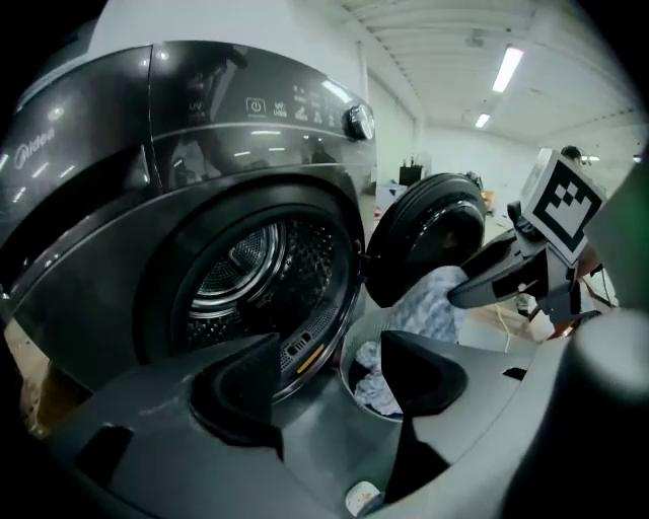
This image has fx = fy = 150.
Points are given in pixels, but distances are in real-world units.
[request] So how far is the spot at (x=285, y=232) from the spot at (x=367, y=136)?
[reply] 20.8 in
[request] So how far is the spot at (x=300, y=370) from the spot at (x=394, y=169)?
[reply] 141.5 in
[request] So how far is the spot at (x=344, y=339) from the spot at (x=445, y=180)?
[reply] 19.2 in
